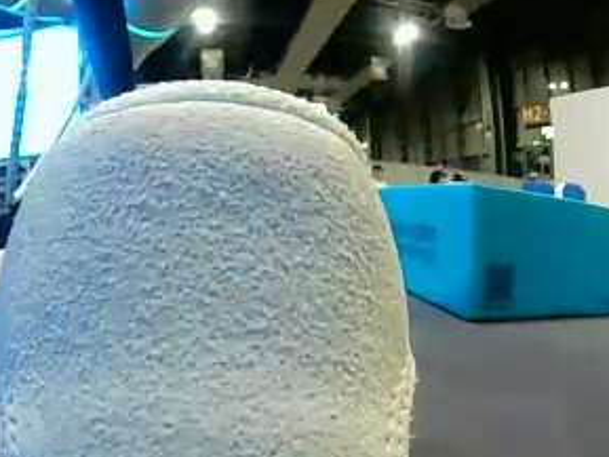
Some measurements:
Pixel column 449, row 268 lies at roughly 0.481 m from the camera.
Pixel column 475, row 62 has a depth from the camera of 6.274 m.
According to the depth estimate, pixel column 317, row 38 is 6.496 m from the camera.
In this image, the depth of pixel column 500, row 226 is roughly 0.441 m.
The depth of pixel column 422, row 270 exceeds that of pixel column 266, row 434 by 0.492 m.
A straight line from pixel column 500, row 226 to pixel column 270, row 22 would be 6.877 m long.
